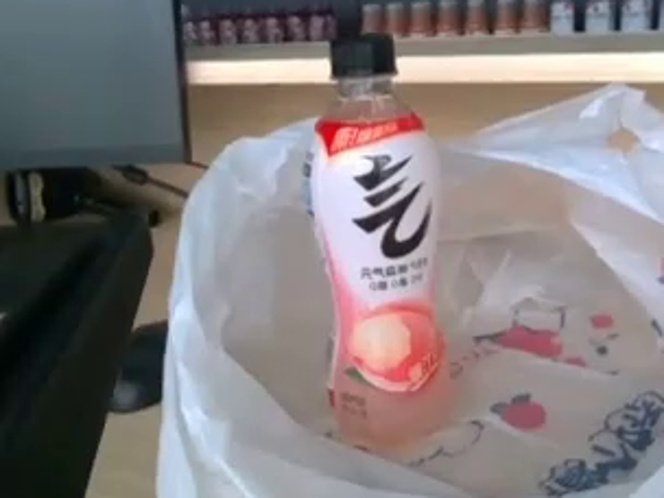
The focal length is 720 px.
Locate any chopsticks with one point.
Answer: I'd need a view that shows the chopsticks, and this one doesn't.
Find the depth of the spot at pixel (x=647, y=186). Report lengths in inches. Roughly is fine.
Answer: Around 14in.
